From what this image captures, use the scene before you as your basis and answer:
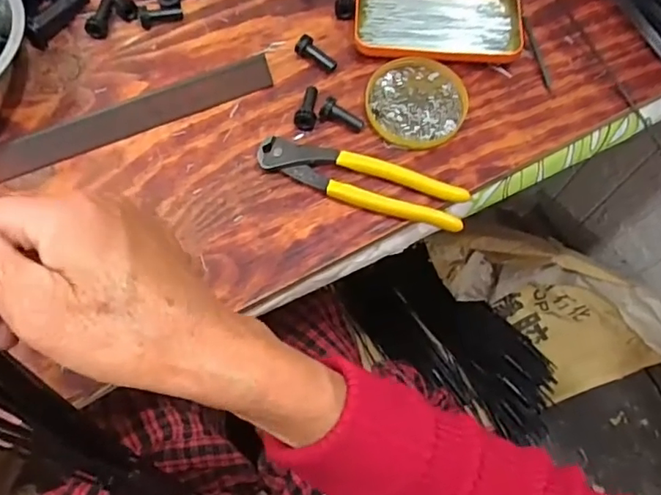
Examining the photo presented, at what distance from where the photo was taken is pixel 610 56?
509mm

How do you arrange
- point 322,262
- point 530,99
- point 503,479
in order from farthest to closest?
point 530,99
point 322,262
point 503,479

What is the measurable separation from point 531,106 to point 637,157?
65.6cm

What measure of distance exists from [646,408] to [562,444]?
0.207 metres

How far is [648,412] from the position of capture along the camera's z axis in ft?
3.750

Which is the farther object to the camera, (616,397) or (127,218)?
(616,397)

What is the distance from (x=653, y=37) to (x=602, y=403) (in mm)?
825

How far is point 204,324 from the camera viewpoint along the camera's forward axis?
0.224 m

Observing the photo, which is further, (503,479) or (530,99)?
(530,99)

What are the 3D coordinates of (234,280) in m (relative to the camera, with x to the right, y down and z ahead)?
(-0.071, 0.024, 0.415)

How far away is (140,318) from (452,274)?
0.962 m

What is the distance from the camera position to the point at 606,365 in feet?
3.718

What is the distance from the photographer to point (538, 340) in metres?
1.196

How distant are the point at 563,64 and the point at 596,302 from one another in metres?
0.719

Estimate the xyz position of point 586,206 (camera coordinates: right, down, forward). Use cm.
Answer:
(54.3, -8.8, 119.0)

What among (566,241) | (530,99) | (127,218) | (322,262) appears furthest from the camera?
(566,241)

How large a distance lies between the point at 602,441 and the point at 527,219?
51.9 cm

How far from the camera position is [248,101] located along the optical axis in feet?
1.562

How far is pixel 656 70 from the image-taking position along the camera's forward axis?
1.646 ft

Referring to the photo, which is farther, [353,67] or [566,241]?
[566,241]

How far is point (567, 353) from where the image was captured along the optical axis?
45.33 inches

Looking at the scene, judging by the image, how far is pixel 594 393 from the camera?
44.51 inches

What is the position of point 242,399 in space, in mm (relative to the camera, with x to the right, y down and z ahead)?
(-35, 60, 221)
